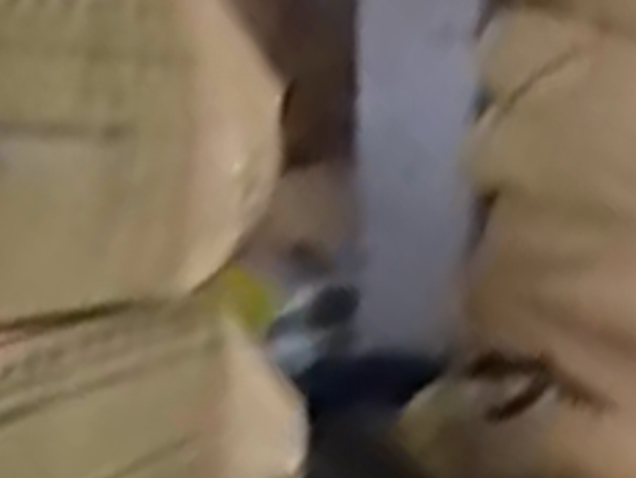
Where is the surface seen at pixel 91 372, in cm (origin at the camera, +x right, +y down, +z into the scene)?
(-19.8, 11.8, 153.4)

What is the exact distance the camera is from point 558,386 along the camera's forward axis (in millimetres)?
2248

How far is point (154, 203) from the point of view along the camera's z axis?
5.138 feet

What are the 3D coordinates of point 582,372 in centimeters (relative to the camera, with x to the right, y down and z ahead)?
(35.2, 17.8, 226.1)

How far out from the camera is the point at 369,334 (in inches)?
106.26

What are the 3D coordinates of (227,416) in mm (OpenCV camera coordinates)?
(-85, 168, 1631)

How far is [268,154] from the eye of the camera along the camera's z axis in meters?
1.516

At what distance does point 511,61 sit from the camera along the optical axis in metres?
2.286

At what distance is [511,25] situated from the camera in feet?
7.421

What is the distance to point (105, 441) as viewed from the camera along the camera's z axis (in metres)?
1.566

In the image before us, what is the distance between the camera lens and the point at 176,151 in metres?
1.539

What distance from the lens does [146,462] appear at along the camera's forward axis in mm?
1602
